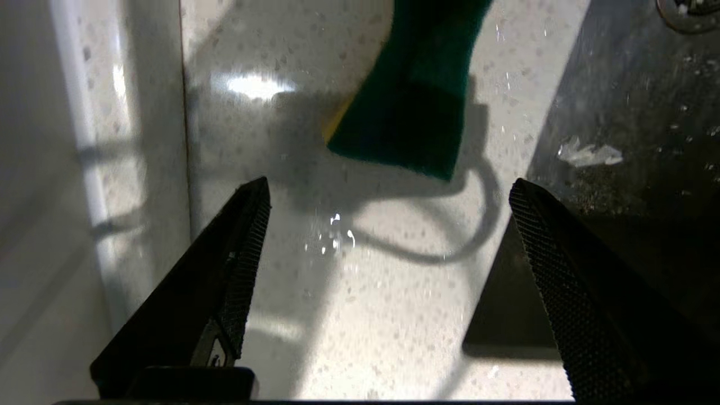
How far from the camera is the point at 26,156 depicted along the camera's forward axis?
0.087m

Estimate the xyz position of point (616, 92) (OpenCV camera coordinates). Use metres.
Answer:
(0.271, -0.125, 0.380)

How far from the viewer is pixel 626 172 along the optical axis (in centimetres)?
42.3

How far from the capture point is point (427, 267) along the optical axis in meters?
0.190

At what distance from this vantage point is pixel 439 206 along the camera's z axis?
0.575 ft

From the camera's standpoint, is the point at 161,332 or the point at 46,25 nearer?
the point at 161,332

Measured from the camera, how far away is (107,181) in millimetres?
115

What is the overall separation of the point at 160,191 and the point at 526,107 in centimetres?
15.2

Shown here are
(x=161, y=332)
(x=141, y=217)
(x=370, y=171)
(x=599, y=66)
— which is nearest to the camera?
(x=161, y=332)

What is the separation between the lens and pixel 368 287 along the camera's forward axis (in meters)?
0.194

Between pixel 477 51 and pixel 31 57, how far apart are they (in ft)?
0.462

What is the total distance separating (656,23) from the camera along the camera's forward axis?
35.3cm

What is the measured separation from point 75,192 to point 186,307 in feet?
0.216

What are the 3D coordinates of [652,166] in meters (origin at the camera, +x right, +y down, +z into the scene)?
(0.343, -0.053, 0.422)

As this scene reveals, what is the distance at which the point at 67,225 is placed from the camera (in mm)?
104

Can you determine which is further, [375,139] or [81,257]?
[375,139]

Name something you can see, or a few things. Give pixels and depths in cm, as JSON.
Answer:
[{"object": "sponge", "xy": [415, 84], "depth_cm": 14.4}]

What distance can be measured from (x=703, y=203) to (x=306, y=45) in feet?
1.792
